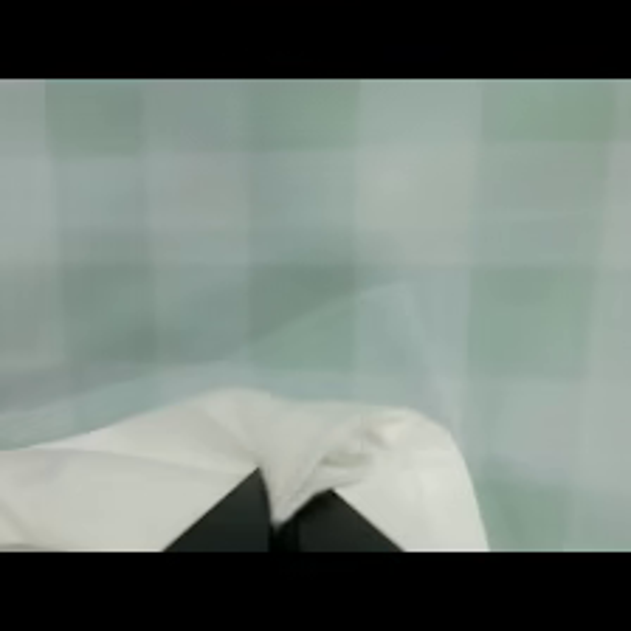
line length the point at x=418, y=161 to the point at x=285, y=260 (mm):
59
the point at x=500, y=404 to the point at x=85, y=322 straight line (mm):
168
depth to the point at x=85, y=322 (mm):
270
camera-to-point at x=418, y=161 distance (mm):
225
